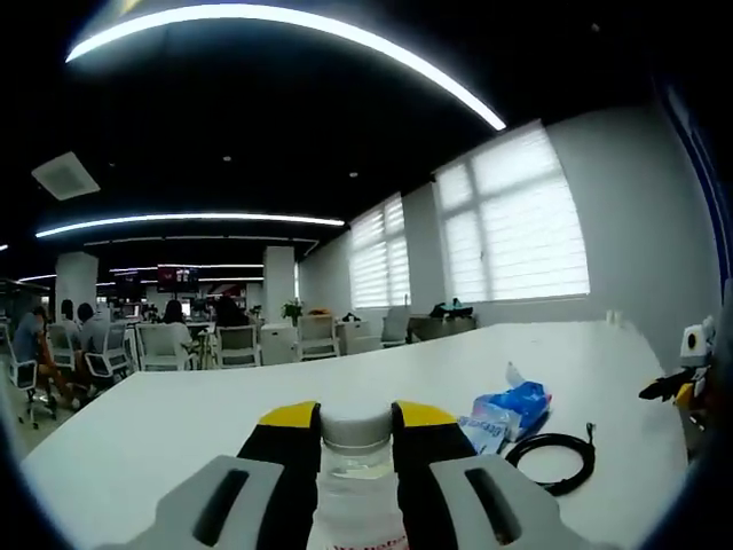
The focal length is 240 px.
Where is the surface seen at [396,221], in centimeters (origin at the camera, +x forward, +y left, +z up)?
(352.1, -51.2, 101.9)

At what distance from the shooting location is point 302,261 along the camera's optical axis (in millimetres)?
5536

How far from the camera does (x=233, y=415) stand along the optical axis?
41.8 centimetres

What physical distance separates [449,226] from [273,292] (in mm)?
3683

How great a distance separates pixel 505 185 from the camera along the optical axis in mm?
2027

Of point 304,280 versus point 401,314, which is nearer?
point 401,314

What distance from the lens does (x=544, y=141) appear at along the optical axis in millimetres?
1534

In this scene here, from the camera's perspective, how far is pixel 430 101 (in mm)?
1862

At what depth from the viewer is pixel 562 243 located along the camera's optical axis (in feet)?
5.14

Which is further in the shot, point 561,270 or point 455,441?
point 561,270

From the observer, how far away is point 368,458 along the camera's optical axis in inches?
3.91

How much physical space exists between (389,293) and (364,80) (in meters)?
2.88

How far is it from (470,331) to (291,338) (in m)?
2.11

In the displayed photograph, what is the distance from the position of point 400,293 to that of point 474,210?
158.7cm

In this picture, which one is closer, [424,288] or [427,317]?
[427,317]

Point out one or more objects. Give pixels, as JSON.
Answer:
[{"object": "upright water bottle", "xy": [355, 476]}]

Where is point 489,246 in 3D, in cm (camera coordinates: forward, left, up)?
(226.2, -132.5, 44.7)

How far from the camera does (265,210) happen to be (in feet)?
12.58
